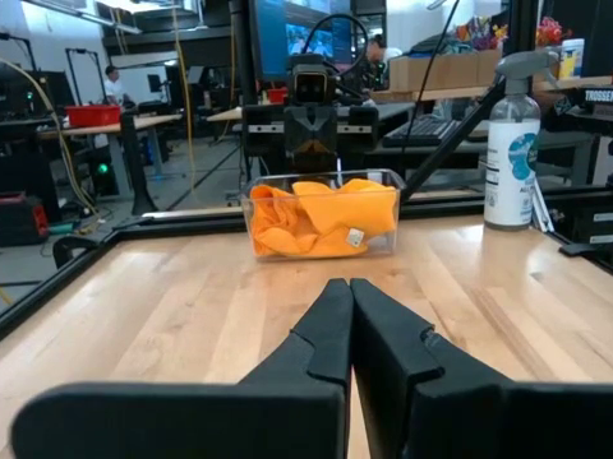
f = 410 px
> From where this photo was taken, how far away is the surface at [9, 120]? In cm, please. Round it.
375
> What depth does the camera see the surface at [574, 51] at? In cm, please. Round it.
248
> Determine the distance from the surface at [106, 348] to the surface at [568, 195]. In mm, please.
794
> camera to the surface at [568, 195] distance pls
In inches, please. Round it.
30
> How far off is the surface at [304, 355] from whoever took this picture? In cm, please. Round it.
7
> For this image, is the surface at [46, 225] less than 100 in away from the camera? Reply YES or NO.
NO
